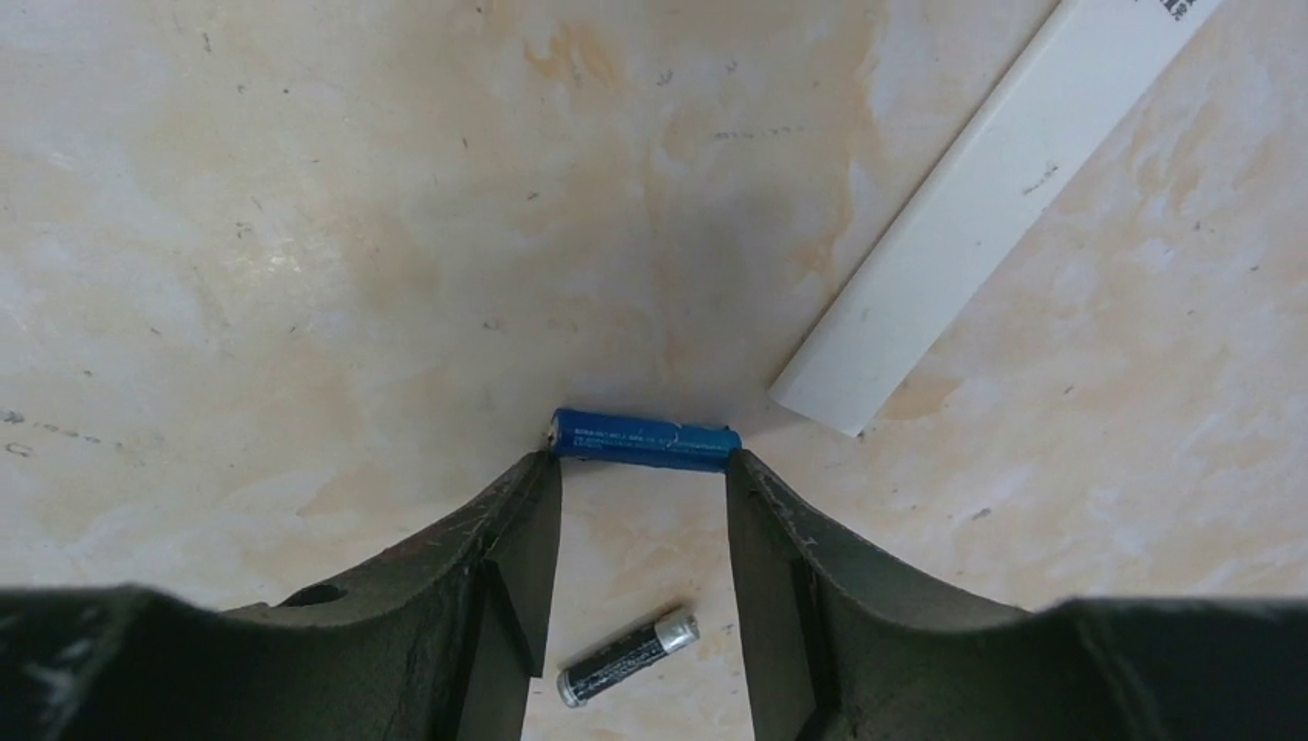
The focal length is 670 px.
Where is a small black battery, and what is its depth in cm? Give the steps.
Position in the image: (665, 633)
Edge pixels: (560, 694), (692, 618)
Size in pixels = sqrt((692 - 560)^2 + (694 - 618)^2) = 152 px
True size ≈ 4.4 cm
Distance from the camera = focal length * true size / size in pixels = 670 * 4.4 / 152 = 19.4 cm
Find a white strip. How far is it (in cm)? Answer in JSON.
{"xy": [1105, 45], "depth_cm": 12.7}
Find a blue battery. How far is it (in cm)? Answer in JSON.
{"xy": [593, 436], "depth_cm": 14.2}
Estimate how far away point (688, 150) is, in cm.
12.1
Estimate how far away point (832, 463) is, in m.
0.172
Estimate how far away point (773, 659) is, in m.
0.093
